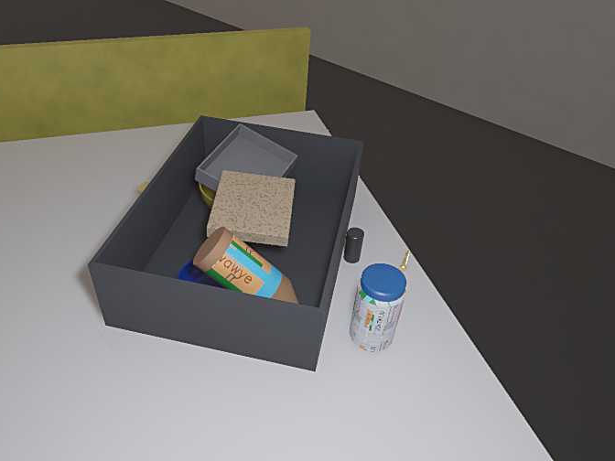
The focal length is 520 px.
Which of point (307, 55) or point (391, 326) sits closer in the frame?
point (391, 326)

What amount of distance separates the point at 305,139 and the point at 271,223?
0.781ft

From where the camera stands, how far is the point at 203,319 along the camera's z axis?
66.4 centimetres

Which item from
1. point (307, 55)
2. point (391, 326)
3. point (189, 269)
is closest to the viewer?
point (391, 326)

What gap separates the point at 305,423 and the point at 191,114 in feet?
2.774

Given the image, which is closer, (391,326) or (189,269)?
(391,326)

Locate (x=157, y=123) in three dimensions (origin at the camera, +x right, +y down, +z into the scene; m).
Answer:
(-0.357, -0.256, 1.228)

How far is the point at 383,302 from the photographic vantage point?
2.135ft

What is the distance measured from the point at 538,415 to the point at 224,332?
4.235 feet

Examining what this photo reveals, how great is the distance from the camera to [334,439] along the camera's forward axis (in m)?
0.618

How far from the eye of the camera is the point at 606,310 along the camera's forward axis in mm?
1934

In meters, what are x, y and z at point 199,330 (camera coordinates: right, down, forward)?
(-0.142, 0.132, 0.681)

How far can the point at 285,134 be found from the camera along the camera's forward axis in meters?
0.923

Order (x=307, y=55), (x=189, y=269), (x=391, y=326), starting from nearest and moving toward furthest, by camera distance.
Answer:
(x=391, y=326) < (x=189, y=269) < (x=307, y=55)

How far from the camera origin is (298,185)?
0.989 metres

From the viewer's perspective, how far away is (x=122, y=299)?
0.672 meters

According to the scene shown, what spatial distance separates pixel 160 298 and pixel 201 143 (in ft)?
1.280

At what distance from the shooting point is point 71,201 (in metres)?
0.918

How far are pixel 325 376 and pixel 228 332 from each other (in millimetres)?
140

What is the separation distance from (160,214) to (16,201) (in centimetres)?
29.4

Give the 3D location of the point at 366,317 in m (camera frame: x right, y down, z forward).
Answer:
(0.076, 0.113, 0.673)

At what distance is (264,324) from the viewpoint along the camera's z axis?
644 mm
